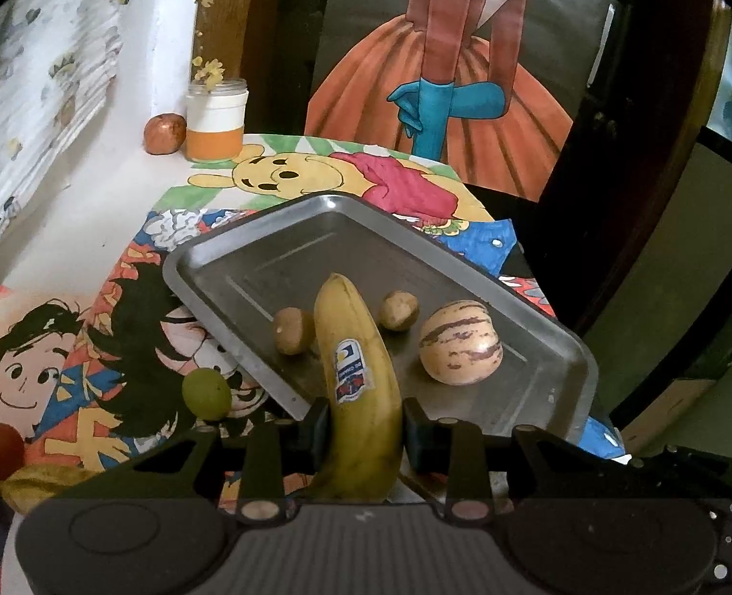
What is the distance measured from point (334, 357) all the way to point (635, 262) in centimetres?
80.9

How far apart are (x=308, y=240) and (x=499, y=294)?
16.9 centimetres

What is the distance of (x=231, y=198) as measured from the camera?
349 millimetres

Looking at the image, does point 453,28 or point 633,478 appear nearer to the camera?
point 633,478

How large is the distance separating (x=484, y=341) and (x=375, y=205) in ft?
0.672

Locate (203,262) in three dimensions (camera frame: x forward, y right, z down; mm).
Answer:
(259, -127, -28)

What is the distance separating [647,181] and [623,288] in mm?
259

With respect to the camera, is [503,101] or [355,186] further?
[503,101]

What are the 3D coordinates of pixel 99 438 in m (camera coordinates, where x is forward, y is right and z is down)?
(0.136, -0.139, 0.070)

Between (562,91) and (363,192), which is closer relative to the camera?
(363,192)

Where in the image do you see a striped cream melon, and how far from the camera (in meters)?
(461, 342), 0.188 meters

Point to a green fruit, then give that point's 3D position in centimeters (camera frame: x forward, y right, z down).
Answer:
[206,394], at (15.9, -7.8, 4.7)

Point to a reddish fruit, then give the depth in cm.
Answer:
(165,133), 39.9 cm

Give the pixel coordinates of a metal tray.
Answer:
[275, 236]

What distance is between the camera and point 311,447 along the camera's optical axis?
3.86 inches

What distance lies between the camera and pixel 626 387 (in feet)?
2.120

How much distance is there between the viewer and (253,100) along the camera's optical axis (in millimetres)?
567

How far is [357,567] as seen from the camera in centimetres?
4.3

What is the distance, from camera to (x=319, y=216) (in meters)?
0.337

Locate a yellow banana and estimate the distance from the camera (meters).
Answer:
(355, 366), 0.136 meters

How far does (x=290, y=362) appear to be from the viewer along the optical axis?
20.7 cm

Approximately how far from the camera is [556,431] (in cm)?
19.2
